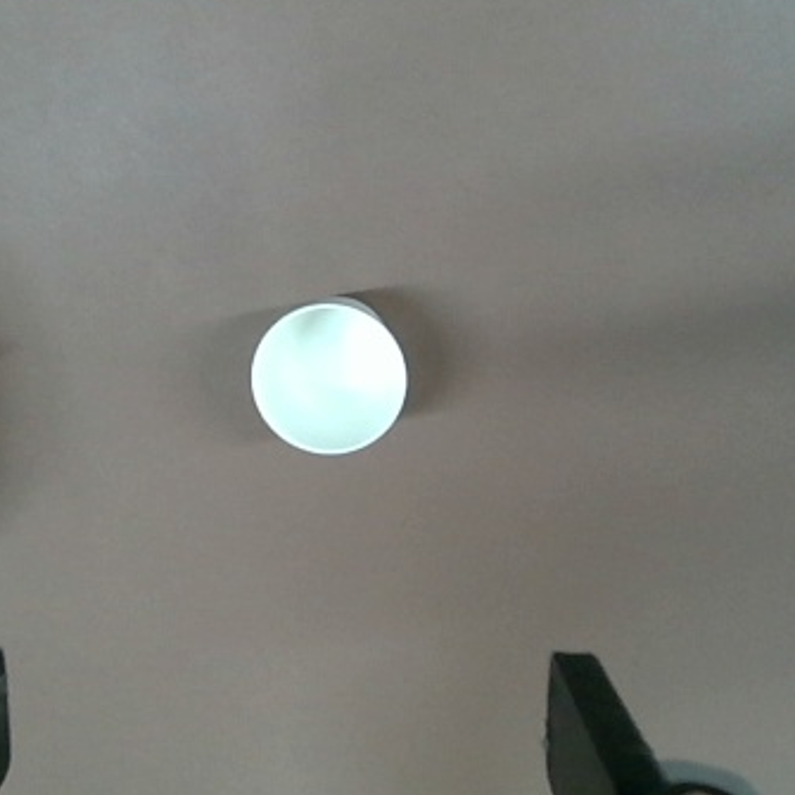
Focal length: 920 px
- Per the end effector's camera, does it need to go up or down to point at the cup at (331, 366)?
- Up.
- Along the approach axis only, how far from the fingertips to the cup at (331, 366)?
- 33.2cm.
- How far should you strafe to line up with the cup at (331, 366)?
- 0.8cm right.
